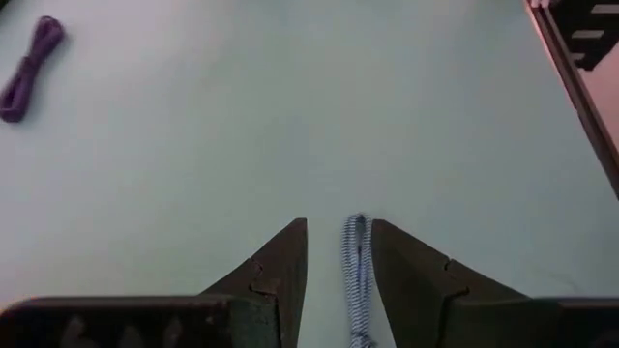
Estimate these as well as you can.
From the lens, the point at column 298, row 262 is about 7.7 cm away.
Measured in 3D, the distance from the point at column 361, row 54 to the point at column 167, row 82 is 23.0 cm.
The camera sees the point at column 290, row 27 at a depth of 40.5 cm.
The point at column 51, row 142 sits 32.6 cm from the camera.
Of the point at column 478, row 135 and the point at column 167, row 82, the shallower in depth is the point at column 478, row 135.
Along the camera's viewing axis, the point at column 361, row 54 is 37.3 cm out.
